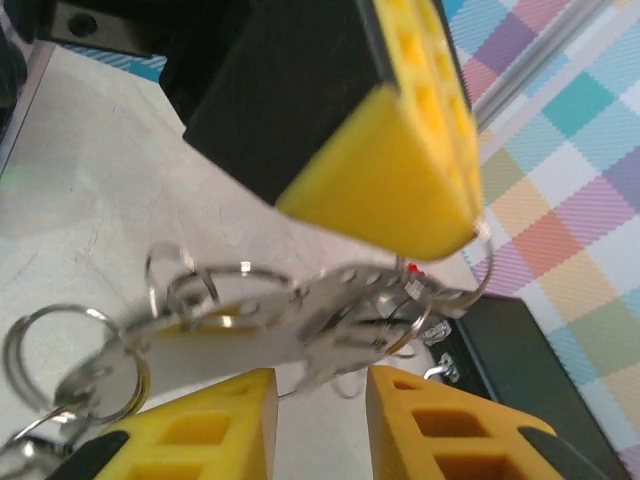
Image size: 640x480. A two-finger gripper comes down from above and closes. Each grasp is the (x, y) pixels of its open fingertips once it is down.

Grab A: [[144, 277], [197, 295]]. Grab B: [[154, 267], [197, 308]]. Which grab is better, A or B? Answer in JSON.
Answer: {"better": "B", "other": "slips"}

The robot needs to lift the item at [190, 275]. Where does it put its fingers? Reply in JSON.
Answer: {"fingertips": [[172, 271], [189, 295]]}

